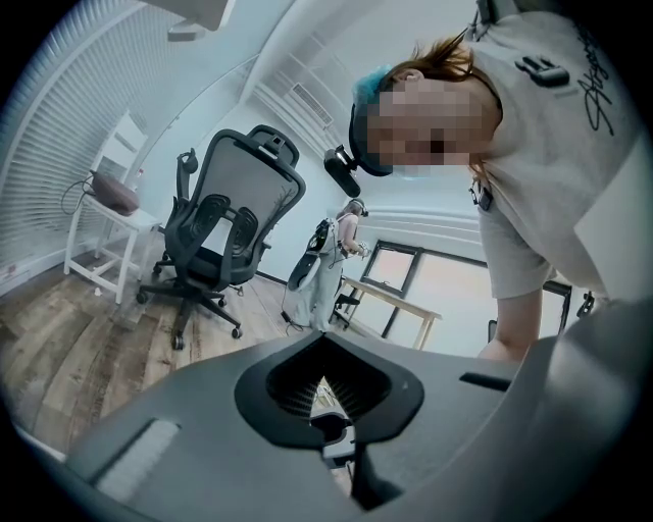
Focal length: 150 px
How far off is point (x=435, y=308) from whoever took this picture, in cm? Close to 196 centimeters.
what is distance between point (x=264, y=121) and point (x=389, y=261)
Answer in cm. It comes to 354 centimeters.
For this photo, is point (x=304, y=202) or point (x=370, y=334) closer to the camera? Pretty sure it's point (x=370, y=334).
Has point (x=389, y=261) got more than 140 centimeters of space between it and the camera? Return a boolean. true
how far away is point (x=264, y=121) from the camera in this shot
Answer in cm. Roughly 218 centimeters.
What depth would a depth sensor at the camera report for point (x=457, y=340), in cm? That's 157 centimeters.
